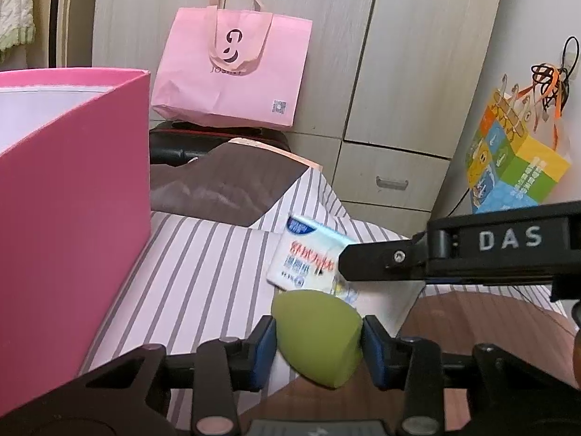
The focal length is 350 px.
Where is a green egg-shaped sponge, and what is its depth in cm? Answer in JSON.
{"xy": [317, 328], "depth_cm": 14.6}
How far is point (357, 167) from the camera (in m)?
0.987
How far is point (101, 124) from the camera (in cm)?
12.7
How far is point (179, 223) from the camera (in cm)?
24.2
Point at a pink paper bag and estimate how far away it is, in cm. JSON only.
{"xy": [231, 67], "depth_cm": 66.6}
